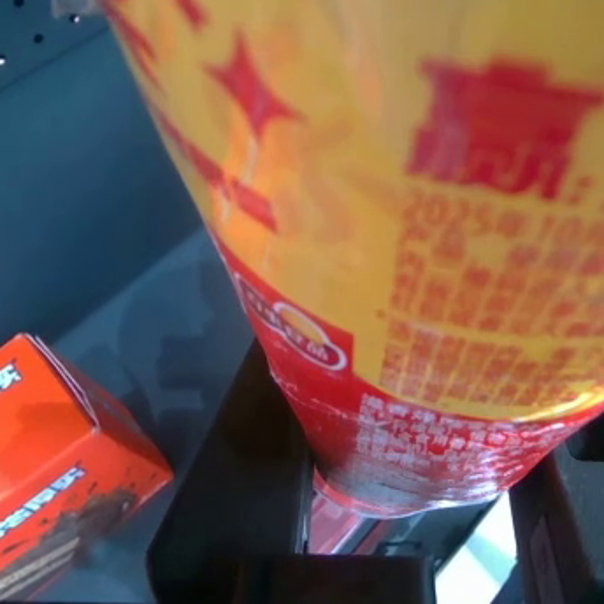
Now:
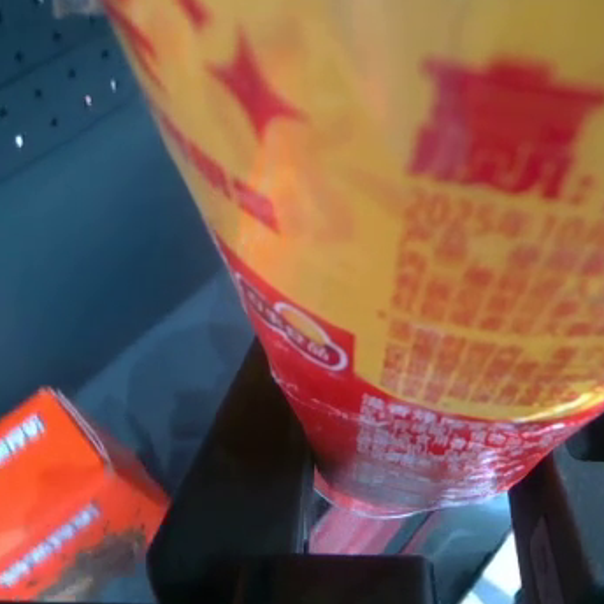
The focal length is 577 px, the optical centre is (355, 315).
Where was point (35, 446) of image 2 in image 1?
[10, 399]
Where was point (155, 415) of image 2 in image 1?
[148, 364]
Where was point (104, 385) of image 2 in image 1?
[92, 330]
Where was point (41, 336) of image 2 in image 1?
[23, 275]
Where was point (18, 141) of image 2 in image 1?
out of view
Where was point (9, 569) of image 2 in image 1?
out of view
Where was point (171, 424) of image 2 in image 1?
[165, 374]
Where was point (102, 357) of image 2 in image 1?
[91, 300]
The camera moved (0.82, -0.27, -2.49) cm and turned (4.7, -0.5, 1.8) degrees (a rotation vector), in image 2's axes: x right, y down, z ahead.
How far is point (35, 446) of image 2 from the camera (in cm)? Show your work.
Same point in image 1: (10, 399)
Lens distortion: small
With the camera's turn undone = (10, 399) rotated by (-4.7, 0.5, -1.8) degrees = (15, 458)
Shift in x = 15 - 35 = -20 px
Pixels from centre = 15 - 355 = -340 px
Depth = (focal length * move right - pixels from centre * move ahead) / shift = (577 * 0.82 - (-340) * (-2.49)) / (-20) = (473.14 - 846.6) / (-20) = -373.46 / (-20) = 18.7 cm
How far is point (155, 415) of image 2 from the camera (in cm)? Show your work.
Same point in image 1: (148, 364)
Lens distortion: small
With the camera's turn undone = (148, 364) rotated by (-4.7, 0.5, -1.8) degrees = (154, 418)
Shift in y = 418 - 415 = 3 px, too small to triangulate
Depth by eye ≈ 27.9 cm
